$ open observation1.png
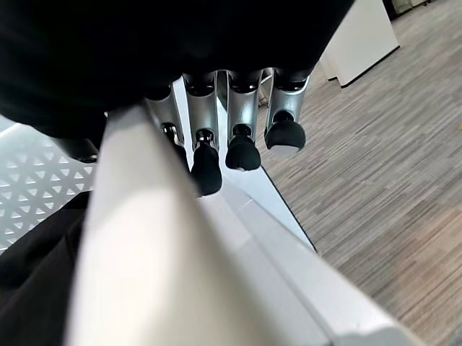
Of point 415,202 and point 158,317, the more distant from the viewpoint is point 415,202.
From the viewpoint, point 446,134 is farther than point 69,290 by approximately 36.1 inches.
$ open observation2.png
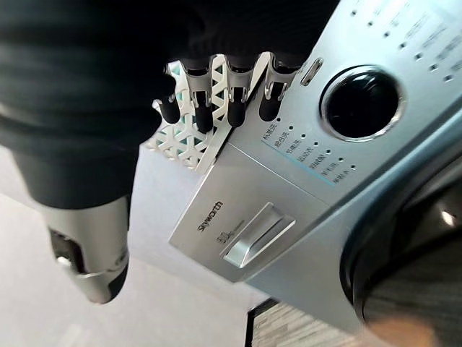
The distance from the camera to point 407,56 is 5.6 inches.
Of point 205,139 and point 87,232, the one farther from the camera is point 205,139.
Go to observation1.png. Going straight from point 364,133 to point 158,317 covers 65.3 inches.
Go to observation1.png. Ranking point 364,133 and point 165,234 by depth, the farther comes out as point 364,133.
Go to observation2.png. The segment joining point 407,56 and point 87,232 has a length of 7.8 inches.
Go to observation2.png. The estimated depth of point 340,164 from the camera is 7.6 inches.
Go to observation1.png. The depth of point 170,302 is 2.6 inches.
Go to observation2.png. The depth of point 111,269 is 3.1 inches.
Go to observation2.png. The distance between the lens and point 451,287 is 7.4 inches.
